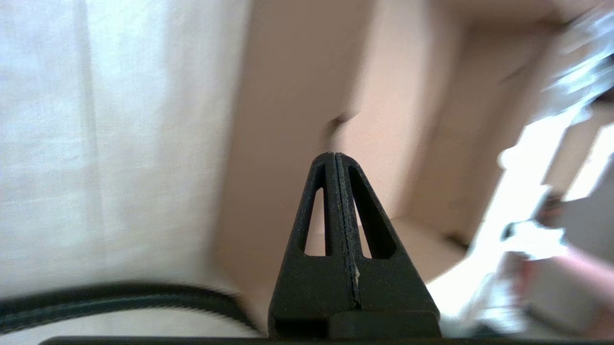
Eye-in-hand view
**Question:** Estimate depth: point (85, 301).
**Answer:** 8.7 inches

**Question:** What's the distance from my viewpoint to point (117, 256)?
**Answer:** 9.0 inches

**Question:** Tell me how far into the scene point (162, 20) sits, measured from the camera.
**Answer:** 7.8 inches

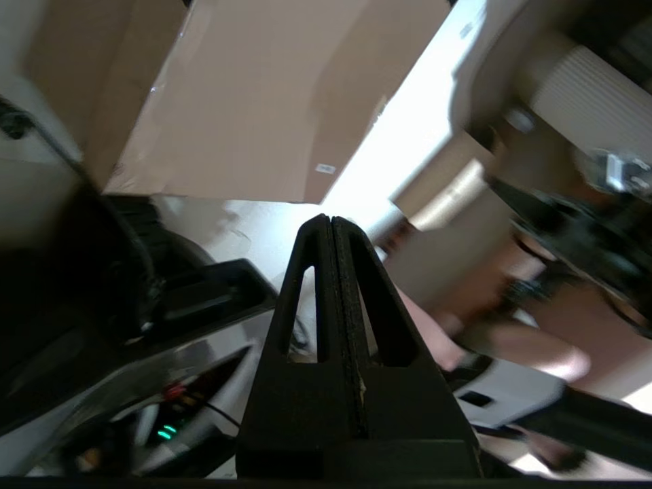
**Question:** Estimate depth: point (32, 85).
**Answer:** 14.5 inches

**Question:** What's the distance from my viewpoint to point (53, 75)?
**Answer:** 13.7 inches

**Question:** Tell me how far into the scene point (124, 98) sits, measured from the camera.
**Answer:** 12.4 inches

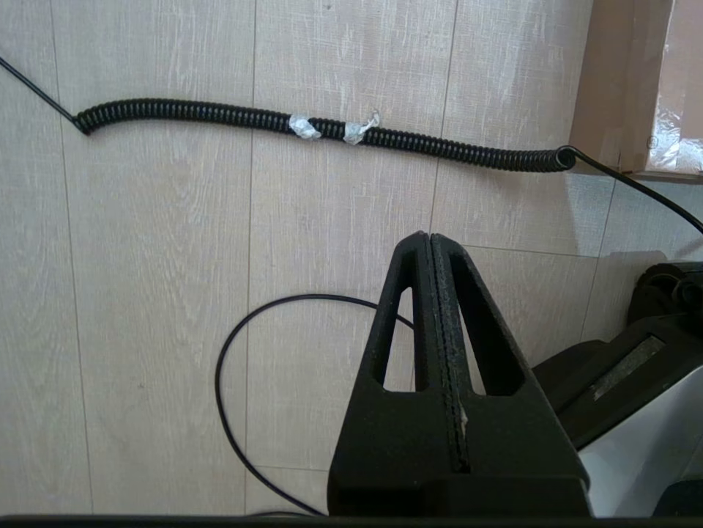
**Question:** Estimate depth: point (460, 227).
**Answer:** 20.3 inches

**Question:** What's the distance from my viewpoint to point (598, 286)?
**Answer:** 20.5 inches

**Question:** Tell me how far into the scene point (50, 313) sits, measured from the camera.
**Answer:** 22.4 inches

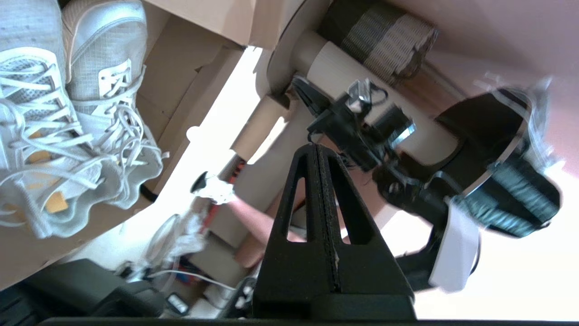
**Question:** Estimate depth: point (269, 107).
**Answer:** 42.4 inches

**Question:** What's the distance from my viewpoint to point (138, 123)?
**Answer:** 14.3 inches

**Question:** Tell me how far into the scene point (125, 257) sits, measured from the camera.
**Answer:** 36.9 inches

